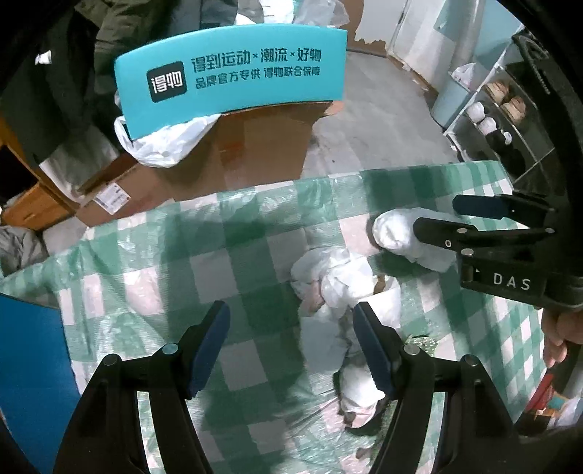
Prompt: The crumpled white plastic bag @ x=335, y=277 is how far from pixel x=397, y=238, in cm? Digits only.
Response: 6.0

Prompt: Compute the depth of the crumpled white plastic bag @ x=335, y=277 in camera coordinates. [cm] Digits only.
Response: 14.0

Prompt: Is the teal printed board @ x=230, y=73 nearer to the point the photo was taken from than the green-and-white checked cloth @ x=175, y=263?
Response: no

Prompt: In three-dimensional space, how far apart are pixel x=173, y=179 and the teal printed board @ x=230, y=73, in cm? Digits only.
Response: 25.2

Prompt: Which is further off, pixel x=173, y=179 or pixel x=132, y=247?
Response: pixel x=173, y=179

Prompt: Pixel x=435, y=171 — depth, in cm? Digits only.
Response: 19.7

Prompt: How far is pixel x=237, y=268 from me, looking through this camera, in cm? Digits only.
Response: 15.8

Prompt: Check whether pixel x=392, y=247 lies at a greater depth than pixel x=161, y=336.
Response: yes

